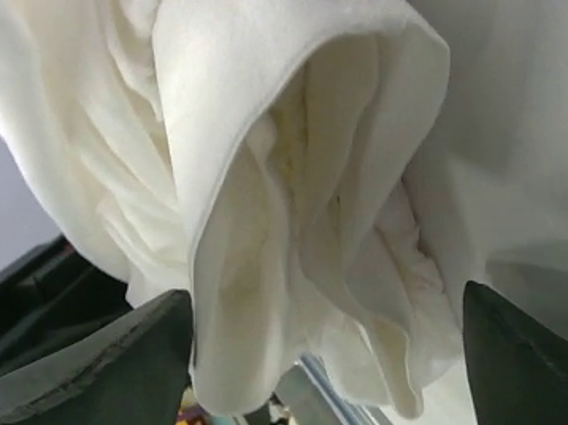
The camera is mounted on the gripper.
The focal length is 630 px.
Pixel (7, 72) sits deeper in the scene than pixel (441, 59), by 5.2 cm.
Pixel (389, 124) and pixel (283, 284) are 4.5 cm apart.
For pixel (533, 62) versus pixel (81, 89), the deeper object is pixel (81, 89).
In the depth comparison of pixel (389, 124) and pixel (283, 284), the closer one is pixel (389, 124).
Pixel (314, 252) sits 13.9 cm from the camera.
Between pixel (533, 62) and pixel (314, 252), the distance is 6.3 cm.
